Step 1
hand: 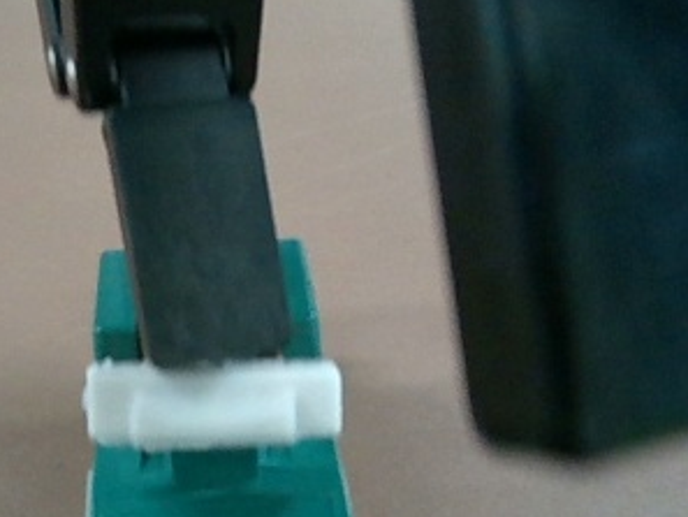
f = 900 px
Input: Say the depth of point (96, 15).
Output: 126 millimetres
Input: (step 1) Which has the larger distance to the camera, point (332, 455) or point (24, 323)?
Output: point (24, 323)
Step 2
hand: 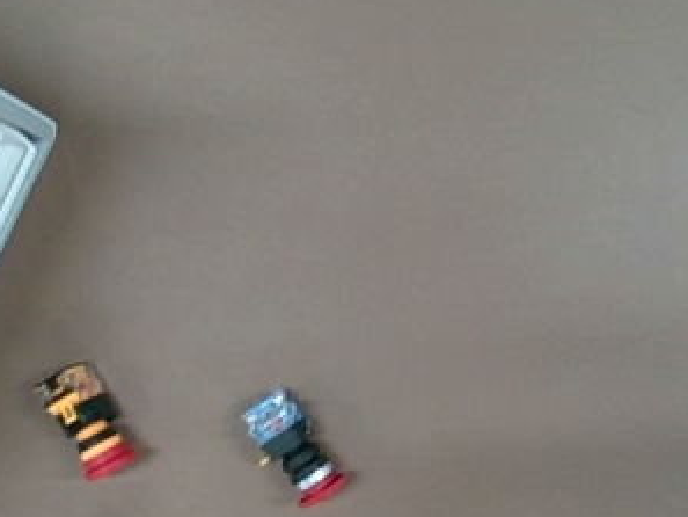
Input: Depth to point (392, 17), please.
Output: 620 millimetres
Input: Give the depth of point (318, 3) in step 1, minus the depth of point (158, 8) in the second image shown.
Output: -157 millimetres
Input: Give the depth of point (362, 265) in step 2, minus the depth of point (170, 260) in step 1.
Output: 488 millimetres
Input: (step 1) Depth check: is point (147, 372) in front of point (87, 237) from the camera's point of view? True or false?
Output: true
